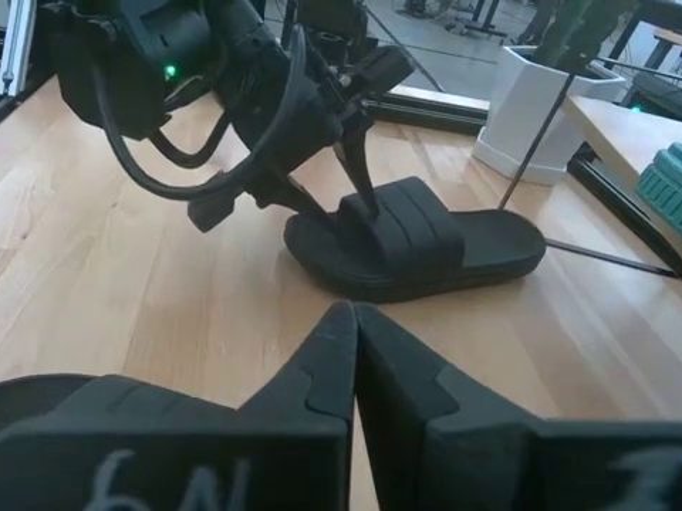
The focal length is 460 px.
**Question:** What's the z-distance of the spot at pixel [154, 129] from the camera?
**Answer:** 24.6 centimetres.

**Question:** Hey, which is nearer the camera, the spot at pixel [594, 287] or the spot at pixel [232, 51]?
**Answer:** The spot at pixel [232, 51].

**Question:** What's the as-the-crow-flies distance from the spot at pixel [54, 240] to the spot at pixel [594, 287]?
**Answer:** 47.5 centimetres.

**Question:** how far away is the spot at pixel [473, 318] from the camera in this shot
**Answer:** 37.8 centimetres.

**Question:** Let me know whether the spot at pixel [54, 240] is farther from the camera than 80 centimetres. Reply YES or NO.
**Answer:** NO.

